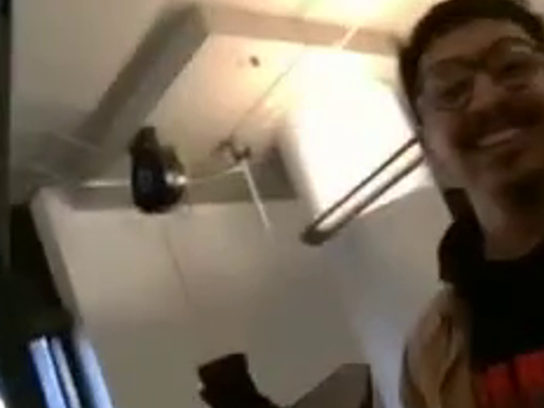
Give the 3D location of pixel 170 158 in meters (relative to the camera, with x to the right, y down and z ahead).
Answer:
(-0.447, -0.203, 3.637)

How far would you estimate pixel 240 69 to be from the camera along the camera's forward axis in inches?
137.91

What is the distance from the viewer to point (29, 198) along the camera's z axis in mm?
3922

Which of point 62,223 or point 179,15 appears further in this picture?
point 62,223

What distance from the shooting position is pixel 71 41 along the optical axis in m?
3.187

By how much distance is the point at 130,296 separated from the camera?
374.6 cm

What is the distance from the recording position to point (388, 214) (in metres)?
3.817

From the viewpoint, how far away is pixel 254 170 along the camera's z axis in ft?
14.169

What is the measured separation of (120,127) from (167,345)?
103.7cm

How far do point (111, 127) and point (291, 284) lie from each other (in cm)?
122.7

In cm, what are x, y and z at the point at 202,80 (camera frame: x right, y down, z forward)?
(-28.5, -53.5, 348.4)

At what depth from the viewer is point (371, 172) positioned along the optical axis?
11.196 ft

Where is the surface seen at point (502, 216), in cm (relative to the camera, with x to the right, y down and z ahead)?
(21.1, 1.1, 67.1)

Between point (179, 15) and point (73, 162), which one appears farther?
point (73, 162)

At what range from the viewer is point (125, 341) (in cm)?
364.3

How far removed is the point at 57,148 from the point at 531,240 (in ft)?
11.085

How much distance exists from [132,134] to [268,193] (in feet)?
3.042

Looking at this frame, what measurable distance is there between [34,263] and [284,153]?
1.363 meters

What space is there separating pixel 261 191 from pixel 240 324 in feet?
2.612

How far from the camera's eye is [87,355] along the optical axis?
3614 mm
